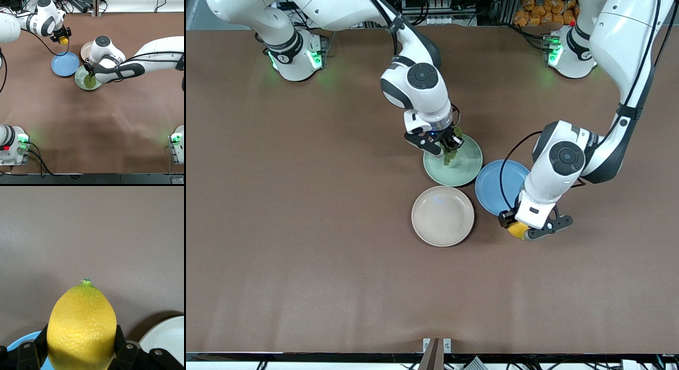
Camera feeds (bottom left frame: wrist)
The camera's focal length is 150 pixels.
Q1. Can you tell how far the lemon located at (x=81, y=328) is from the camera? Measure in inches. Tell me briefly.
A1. Roughly 4.2 inches from the viewpoint.

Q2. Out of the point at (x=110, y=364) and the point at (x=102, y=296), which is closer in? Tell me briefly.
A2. The closer one is the point at (x=110, y=364).

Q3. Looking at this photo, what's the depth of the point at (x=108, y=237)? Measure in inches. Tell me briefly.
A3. Maybe 10.1 inches.

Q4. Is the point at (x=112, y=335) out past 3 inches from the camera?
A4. yes

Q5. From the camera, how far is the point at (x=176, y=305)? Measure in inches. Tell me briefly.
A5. Somewhere near 10.9 inches.

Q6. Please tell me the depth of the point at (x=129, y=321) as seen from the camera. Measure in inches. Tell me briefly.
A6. Around 10.5 inches.

